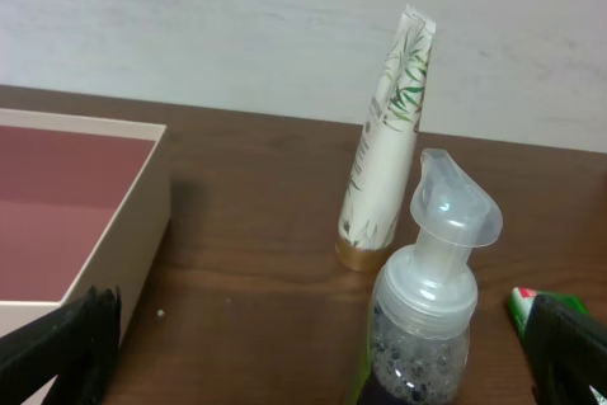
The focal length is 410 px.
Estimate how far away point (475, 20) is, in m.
0.556
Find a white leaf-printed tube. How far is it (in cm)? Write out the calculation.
Pixel: (380, 172)
Opposite edges: (355, 270), (420, 12)
Apparent size = √((420 - 355)² + (270 - 12)²) = 266 px
True size ≈ 20.7 cm
Distance = focal length · true size / apparent size = 410 · 20.7 / 266 = 31.9 cm
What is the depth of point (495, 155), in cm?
60.5
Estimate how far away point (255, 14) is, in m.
0.538
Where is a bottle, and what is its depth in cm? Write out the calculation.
Pixel: (424, 290)
Opposite edges: (380, 273), (476, 298)
Apparent size = √((476 - 380)² + (298 - 273)²) = 99 px
True size ≈ 4.1 cm
Distance = focal length · true size / apparent size = 410 · 4.1 / 99 = 17.0 cm
